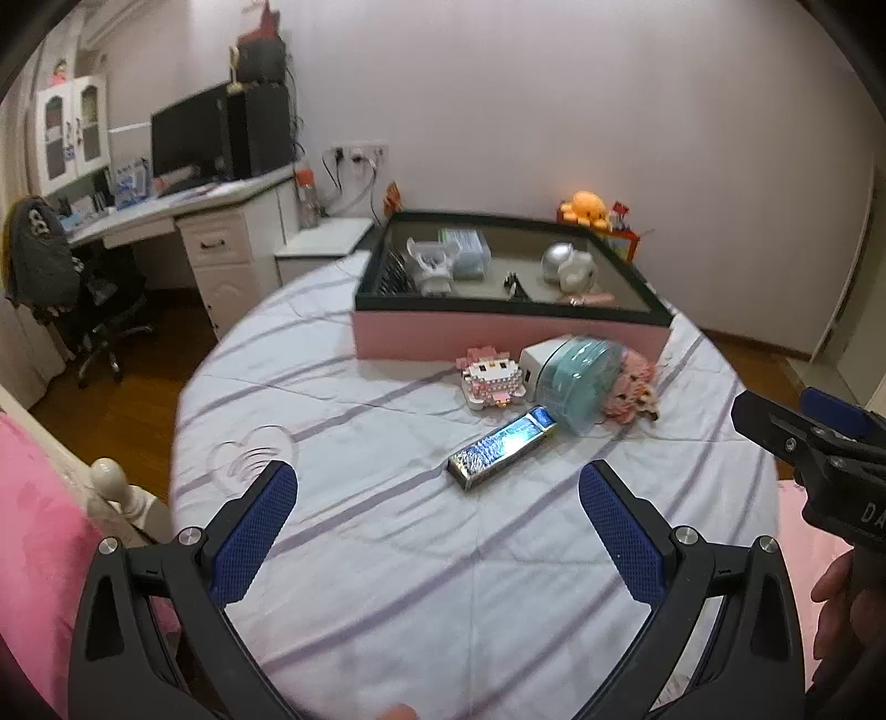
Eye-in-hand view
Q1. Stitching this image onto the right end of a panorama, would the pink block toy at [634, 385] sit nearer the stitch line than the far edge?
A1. No

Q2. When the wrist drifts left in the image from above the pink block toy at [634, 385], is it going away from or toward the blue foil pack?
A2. Toward

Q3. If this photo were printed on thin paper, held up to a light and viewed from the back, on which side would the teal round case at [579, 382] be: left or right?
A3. Left

